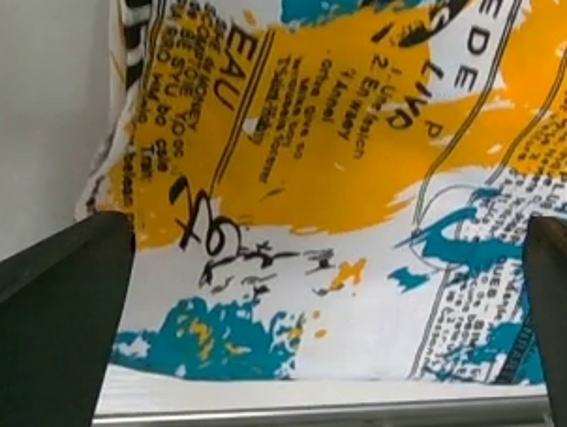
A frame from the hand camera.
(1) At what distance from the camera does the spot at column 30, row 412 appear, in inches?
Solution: Somewhere near 4.5 inches.
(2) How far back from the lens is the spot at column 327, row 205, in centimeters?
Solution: Around 22.2 centimeters.
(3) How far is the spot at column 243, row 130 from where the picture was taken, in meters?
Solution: About 0.203 meters from the camera.
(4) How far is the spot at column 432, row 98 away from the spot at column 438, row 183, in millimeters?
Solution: Around 31 millimeters.
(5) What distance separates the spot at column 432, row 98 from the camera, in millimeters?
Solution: The depth is 203 millimeters.
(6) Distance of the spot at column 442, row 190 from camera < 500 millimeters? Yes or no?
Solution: Yes.
